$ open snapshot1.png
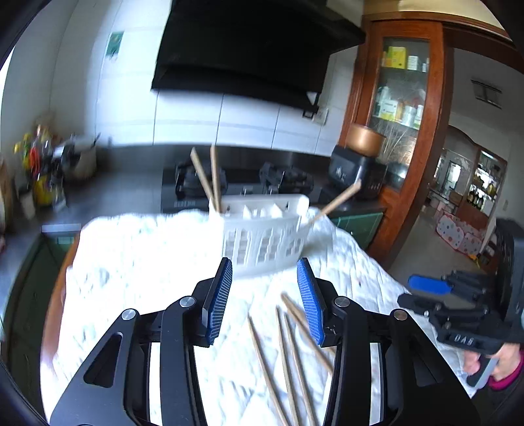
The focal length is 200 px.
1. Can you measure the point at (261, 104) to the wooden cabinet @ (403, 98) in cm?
88.2
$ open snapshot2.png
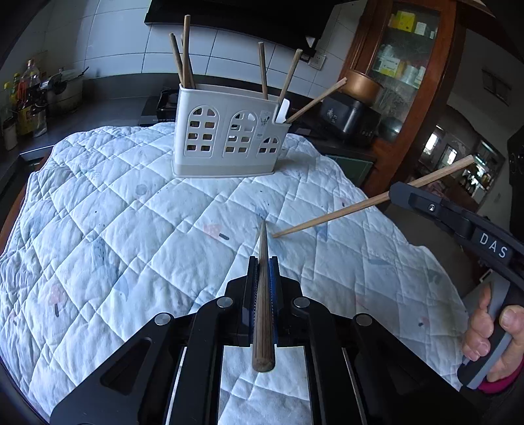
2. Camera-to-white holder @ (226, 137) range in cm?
29.0
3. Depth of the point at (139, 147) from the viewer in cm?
33.8
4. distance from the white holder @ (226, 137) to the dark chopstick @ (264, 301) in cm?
26.5
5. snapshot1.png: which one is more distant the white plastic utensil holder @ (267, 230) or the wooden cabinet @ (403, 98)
wooden cabinet
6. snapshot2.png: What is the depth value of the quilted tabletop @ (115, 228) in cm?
19.4
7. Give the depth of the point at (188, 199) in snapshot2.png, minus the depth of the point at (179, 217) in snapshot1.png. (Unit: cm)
-24.1
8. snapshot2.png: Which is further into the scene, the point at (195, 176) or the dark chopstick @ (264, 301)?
point at (195, 176)
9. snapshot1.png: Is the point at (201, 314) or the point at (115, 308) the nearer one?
point at (201, 314)
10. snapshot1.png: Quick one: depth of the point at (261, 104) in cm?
98.2
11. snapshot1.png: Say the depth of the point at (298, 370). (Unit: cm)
21.9
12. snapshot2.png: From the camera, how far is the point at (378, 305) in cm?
22.0
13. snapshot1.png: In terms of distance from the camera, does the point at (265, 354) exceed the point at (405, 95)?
No.
